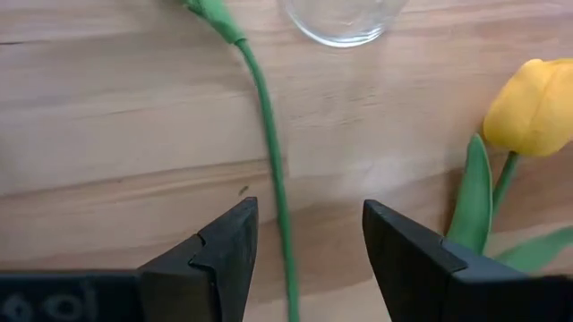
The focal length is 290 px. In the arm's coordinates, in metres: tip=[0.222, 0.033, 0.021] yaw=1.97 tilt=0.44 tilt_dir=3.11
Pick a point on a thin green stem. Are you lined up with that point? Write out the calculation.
Thin green stem: at (277, 170)
Spot straight below the gripper: (296, 206)
Gap right in the picture ~ -0.010 m
Gap up in the picture ~ 0.017 m
Picture right, in the arm's axes = (cos(yaw), sin(yaw)) = (cos(1.97), sin(1.97)) = (-0.389, 0.921)
Picture up, in the arm's axes = (-sin(yaw), cos(yaw)) = (-0.921, -0.389)
Move = gap right * picture right + gap up * picture up = -0.010 * (-0.389, 0.921) + 0.017 * (-0.921, -0.389) = (-0.012, -0.016) m
Target = tip + move = (0.222, 0.033) + (-0.012, -0.016) = (0.210, 0.017) m
Distance to move = sqrt((-0.012)**2 + (-0.016)**2) = 0.02000 m
Lined up (within 0.02 m)? 0.02000 >= 0.02, so no
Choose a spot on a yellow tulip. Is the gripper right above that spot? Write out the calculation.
Yellow tulip: at (530, 106)
Spot straight below the gripper: (296, 206)
Gap right in the picture ~ 0.097 m
Gap up in the picture ~ 0.045 m
Picture right, in the arm's axes = (cos(yaw), sin(yaw)) = (cos(1.97), sin(1.97)) = (-0.389, 0.921)
Picture up, in the arm's axes = (-sin(yaw), cos(yaw)) = (-0.921, -0.389)
Move = gap right * picture right + gap up * picture up = 0.097 * (-0.389, 0.921) + 0.045 * (-0.921, -0.389) = (-0.079, 0.072) m
Target = tip + move = (0.222, 0.033) + (-0.079, 0.072) = (0.143, 0.105) m
Distance to move = sqrt((-0.079)**2 + 0.072**2) = 0.107 m
Lined up (within 0.02 m)? 0.107 >= 0.02, so no
